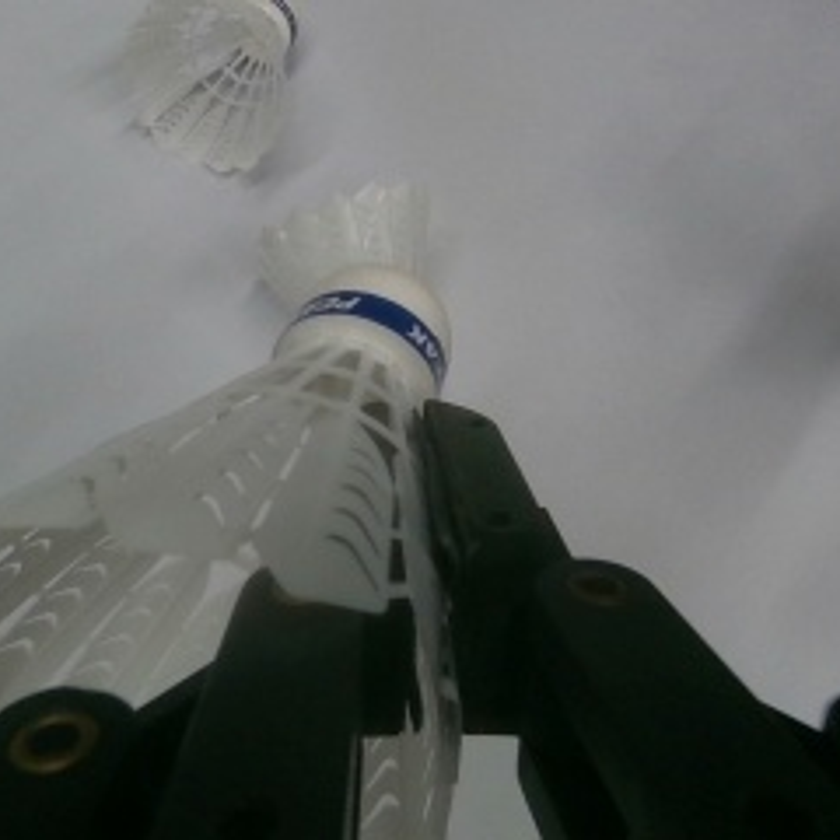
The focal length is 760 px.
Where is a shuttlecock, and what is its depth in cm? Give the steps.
Location: (211, 43)
Edge pixels: (134, 85), (281, 85)
Apparent span = 281 - 134 = 147 px
Actual span: about 5.8 cm
Depth = focal length * actual span / apparent span = 760 * 5.8 / 147 = 30.0 cm
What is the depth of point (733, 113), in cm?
35.2
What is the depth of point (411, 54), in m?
0.332
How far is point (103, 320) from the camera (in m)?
0.261
